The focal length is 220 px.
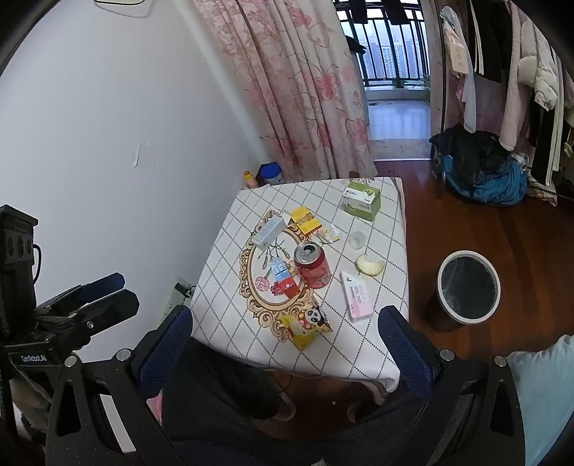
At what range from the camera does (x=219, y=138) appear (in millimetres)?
1176

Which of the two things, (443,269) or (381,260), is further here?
(443,269)

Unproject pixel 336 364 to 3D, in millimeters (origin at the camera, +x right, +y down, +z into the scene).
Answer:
(98, 235, 375)

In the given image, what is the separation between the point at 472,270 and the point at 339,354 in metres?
0.585

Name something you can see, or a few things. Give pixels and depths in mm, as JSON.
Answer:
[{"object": "red opened drink can", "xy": [312, 265], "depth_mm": 434}]

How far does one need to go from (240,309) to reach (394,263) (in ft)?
1.241

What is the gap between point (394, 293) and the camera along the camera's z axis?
42.0 cm

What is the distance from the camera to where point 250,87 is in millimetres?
899

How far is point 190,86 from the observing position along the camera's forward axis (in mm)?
904

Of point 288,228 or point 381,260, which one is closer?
point 381,260

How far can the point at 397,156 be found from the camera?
1.299 m

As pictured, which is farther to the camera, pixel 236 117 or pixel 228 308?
pixel 236 117

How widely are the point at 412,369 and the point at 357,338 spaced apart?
1.200 feet

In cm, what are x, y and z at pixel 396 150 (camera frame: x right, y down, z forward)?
(78.4, -65.3, 133.7)

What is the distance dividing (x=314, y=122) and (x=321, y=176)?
1.169 feet

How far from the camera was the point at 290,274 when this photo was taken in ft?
1.740

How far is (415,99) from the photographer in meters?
1.807

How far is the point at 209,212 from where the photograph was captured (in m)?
1.145
